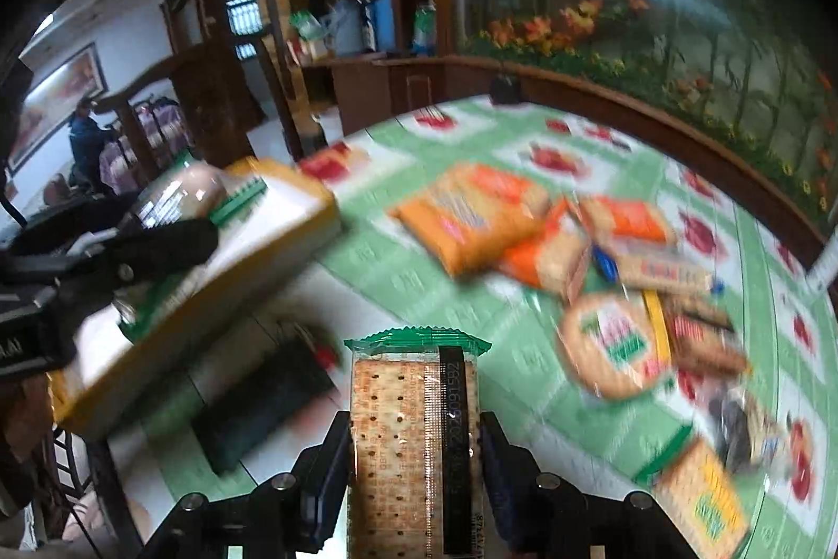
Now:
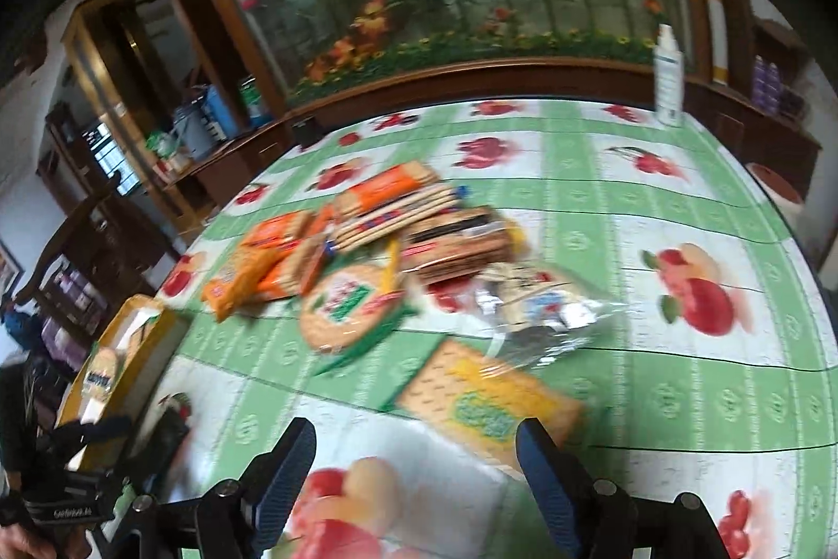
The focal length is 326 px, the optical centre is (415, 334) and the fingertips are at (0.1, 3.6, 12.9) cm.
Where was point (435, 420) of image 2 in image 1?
[684, 510]
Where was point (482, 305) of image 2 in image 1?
[722, 415]
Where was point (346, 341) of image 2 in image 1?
[616, 391]
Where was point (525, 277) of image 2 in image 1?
[765, 416]
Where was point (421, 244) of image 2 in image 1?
[690, 325]
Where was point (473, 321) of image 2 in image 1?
[701, 420]
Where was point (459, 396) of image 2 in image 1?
[701, 494]
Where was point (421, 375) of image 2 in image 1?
[684, 465]
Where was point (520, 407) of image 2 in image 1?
[726, 515]
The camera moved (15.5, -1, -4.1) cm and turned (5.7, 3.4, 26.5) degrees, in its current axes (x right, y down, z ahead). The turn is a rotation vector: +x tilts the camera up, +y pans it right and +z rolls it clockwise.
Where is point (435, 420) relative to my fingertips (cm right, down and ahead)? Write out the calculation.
In image 1: (684, 510)
Lens distortion: too large to triangulate
Depth by eye ≈ 15.2 cm
Right of the camera = (x − centre x) × depth / focal length = (435 − 415) × 15.2 / 326 = 0.9 cm
Down from the camera = (y − centre y) × depth / focal length = (420 − 334) × 15.2 / 326 = 4.0 cm
Offset = (right, down, depth) − fingertips = (0.9, 4.0, 15.2) − (0.1, 3.6, 12.9) = (0.8, 0.4, 2.3) cm
Between the fingers? no
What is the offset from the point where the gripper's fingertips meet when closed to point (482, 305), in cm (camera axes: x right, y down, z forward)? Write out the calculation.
In image 1: (722, 415)
Lens distortion: too large to triangulate
Depth by eye ≈ 18.3 cm
Right of the camera ≈ 3.9 cm
Down from the camera ≈ -1.7 cm
Offset = (right, down, depth) − fingertips = (3.9, -1.7, 18.3) − (0.1, 3.6, 12.9) = (3.8, -5.3, 5.4) cm
Between the fingers? no
